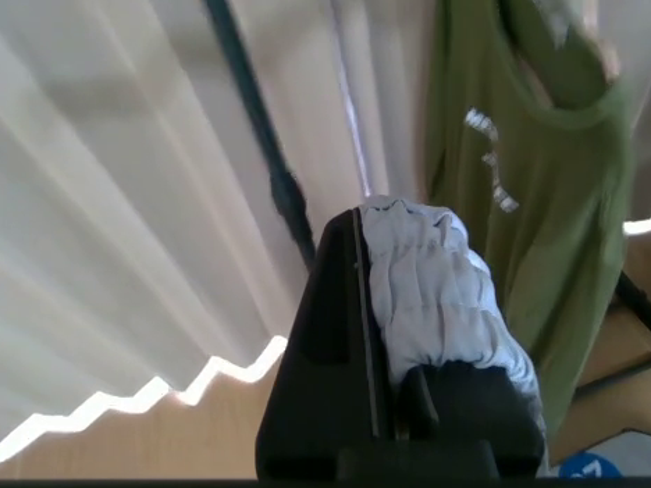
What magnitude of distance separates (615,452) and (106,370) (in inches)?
44.14

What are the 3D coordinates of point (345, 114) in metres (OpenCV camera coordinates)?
(0.032, -0.197, 0.684)

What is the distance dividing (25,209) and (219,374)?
678mm

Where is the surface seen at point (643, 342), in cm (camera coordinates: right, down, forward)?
(77.3, 24.0, 106.2)

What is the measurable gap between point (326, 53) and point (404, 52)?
0.12 metres

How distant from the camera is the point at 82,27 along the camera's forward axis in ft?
1.69

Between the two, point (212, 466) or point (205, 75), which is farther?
point (212, 466)

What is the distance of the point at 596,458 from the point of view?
0.91m

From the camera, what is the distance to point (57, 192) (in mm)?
661

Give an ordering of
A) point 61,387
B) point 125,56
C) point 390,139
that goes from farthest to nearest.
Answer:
point 61,387 → point 390,139 → point 125,56

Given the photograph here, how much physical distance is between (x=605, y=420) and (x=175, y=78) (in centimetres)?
109.3

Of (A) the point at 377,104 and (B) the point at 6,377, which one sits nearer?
(A) the point at 377,104

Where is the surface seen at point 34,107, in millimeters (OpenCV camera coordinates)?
(-361, -170, 566)

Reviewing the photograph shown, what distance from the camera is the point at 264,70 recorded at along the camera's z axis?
2.035 ft

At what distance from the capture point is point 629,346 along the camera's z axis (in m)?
1.06

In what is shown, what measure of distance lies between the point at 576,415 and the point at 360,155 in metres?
0.78

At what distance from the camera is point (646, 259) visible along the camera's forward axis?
3.874 feet

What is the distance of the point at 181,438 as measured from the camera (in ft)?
3.88

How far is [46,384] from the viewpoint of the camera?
1005 mm

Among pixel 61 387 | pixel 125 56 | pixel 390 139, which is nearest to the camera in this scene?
pixel 125 56

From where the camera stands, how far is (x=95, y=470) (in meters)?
1.18

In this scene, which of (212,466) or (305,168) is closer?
(305,168)

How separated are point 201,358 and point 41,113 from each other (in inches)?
27.21
